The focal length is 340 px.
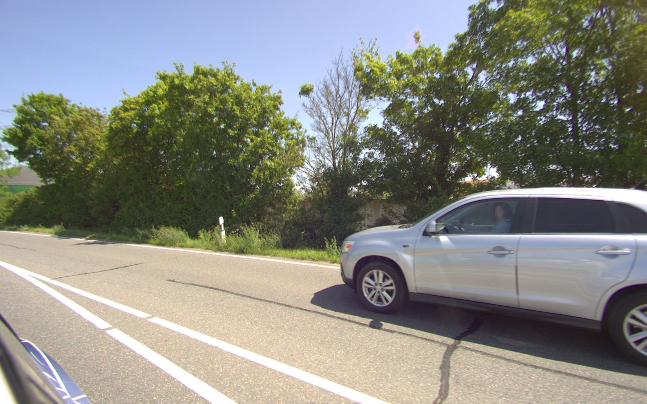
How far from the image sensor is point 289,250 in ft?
31.6

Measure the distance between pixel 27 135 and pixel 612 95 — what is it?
28.6m

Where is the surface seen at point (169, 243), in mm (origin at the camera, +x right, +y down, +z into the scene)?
(-5269, 1462, 11873)

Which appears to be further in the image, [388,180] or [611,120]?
[388,180]

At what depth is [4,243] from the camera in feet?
47.4

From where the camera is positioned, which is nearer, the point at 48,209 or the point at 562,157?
the point at 562,157

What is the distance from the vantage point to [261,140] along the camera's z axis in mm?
12699

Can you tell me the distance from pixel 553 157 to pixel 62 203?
2662cm

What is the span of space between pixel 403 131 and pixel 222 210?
301 inches

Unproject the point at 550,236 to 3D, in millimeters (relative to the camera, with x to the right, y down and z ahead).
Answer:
(2353, 353, 3410)

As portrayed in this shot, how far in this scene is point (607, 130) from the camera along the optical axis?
22.6 feet

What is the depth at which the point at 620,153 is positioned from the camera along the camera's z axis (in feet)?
21.5

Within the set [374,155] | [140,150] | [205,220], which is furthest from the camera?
[140,150]

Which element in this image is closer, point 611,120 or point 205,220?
point 611,120

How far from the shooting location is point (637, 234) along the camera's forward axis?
298cm

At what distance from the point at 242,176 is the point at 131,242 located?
4.99 meters

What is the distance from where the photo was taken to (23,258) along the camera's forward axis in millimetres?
9829

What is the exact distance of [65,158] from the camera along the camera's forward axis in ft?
72.6

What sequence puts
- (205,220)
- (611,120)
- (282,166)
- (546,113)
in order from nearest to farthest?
(611,120) < (546,113) < (282,166) < (205,220)

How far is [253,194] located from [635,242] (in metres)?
12.5

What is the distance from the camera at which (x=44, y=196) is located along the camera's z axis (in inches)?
930

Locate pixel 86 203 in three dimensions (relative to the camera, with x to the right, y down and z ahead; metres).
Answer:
(-14.11, 0.16, 20.41)

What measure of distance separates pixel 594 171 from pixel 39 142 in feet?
87.6
